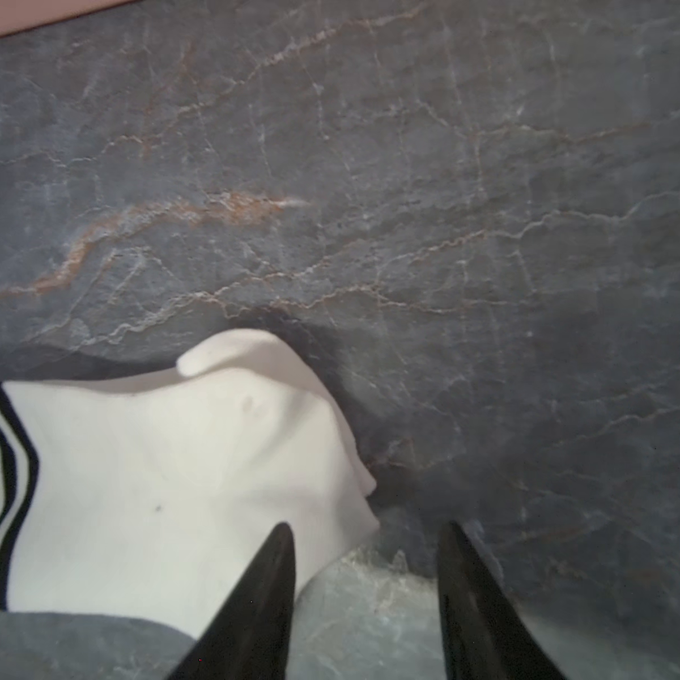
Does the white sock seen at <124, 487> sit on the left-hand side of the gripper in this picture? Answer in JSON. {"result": true}
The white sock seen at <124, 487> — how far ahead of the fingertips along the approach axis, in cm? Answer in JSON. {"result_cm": 3.5}
